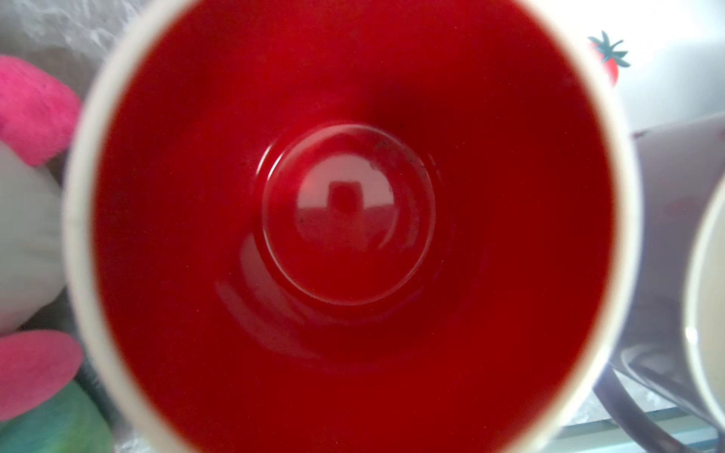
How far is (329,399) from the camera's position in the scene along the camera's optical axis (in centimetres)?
6.7

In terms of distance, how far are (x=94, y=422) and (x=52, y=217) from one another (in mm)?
93

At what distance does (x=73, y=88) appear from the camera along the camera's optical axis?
0.395 ft

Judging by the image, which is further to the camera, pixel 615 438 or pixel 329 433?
pixel 615 438

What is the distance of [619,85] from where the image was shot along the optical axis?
0.15 metres

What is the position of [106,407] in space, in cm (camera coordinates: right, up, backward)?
(-13.1, -9.2, -13.5)

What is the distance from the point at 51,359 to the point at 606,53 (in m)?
0.29

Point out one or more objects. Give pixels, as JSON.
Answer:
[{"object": "red-inside cup", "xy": [353, 215]}]

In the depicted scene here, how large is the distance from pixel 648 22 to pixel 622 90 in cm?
3.7

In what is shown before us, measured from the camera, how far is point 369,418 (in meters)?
0.06

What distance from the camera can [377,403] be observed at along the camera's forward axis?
66 millimetres

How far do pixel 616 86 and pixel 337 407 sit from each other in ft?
0.69

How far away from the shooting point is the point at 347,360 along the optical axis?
0.08 meters

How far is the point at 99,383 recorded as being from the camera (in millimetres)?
133

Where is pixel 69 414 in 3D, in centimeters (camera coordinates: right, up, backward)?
(-12.7, -8.0, -11.3)

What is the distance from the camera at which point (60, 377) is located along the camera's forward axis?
9.3 centimetres
